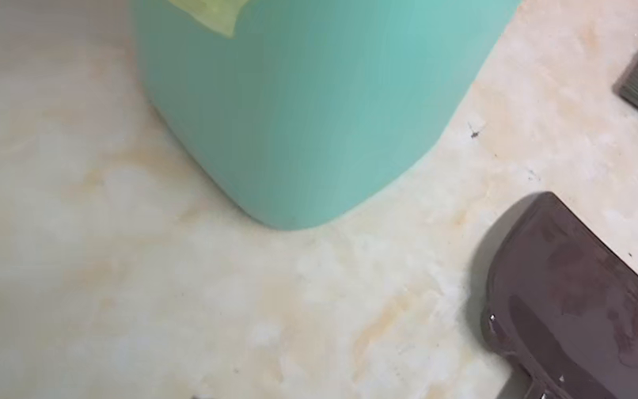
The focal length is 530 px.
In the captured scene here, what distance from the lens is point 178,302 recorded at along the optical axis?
0.33 metres

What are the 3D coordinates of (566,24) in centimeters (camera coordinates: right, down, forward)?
(28.7, -19.1, 56.0)

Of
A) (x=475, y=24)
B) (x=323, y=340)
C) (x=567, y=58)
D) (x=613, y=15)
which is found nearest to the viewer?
(x=475, y=24)

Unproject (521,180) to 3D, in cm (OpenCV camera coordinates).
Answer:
(16.9, -1.4, 42.1)

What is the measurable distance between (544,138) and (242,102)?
298 millimetres

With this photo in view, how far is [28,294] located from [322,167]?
0.16m

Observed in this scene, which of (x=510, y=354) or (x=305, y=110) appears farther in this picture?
(x=510, y=354)

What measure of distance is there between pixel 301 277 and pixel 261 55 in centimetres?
15.4

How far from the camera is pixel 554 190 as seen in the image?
42.2 cm

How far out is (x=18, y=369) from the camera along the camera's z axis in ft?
1.00

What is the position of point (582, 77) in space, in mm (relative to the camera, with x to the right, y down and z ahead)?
(278, -121, 511)

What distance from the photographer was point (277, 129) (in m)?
0.28

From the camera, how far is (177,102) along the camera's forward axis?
13.54 inches

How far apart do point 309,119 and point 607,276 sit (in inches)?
10.60

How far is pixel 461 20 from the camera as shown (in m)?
0.23

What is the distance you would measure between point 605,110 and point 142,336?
441 millimetres

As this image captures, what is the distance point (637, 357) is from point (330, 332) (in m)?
0.21

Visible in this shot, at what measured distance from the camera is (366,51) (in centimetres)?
21.7

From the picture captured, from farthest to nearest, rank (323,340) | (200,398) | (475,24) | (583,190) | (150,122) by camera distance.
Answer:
(583,190) > (150,122) > (323,340) > (200,398) > (475,24)

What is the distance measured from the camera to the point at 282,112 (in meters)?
0.26

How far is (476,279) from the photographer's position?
1.201ft

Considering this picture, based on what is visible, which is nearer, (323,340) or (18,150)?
(323,340)
